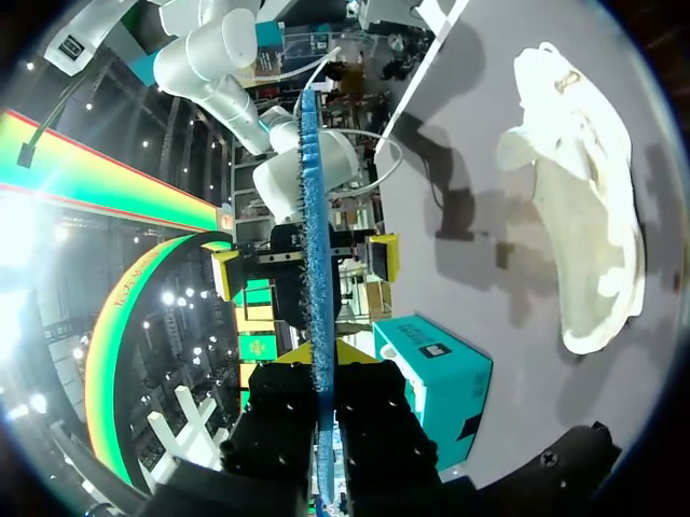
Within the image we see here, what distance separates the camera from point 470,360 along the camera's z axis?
32.9cm

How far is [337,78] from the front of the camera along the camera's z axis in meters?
2.697

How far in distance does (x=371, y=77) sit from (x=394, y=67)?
0.813 m

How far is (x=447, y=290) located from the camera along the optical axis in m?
0.470

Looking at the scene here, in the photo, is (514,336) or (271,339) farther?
(271,339)

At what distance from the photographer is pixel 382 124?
96.03 inches

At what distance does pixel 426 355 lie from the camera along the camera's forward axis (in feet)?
1.269

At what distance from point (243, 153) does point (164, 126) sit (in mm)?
4218

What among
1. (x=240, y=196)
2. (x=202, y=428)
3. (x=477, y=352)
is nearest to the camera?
(x=477, y=352)

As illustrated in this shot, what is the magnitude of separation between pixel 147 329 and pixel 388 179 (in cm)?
521.2

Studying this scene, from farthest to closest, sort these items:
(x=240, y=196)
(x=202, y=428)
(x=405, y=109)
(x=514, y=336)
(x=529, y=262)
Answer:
(x=202, y=428) → (x=240, y=196) → (x=405, y=109) → (x=514, y=336) → (x=529, y=262)

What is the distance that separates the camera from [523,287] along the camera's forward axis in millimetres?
242

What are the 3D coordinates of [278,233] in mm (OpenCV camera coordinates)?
(-56, -24, 212)

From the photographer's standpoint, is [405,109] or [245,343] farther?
[245,343]

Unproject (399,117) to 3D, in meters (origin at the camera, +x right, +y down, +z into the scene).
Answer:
(0.189, -0.433, 0.591)

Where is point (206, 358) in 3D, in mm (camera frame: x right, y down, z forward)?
(-3631, 2765, 5105)

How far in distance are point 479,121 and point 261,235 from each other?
223.5cm

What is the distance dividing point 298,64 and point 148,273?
464.3 cm

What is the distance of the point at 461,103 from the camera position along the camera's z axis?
0.299 m

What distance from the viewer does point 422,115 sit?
457mm

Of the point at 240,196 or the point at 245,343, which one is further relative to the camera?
the point at 245,343

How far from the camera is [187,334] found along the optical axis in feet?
14.949

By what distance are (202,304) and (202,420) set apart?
314.6cm
